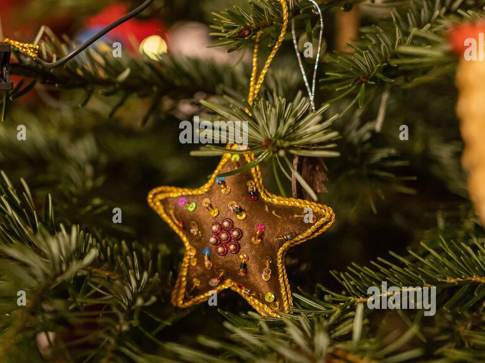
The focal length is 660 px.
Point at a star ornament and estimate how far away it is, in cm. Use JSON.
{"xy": [237, 236], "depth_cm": 30.7}
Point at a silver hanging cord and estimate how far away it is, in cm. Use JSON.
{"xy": [299, 59], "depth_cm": 30.7}
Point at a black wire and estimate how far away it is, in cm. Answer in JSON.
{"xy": [139, 7], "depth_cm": 30.4}
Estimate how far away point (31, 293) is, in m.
0.248
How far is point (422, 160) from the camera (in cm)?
38.5
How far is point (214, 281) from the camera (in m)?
0.304
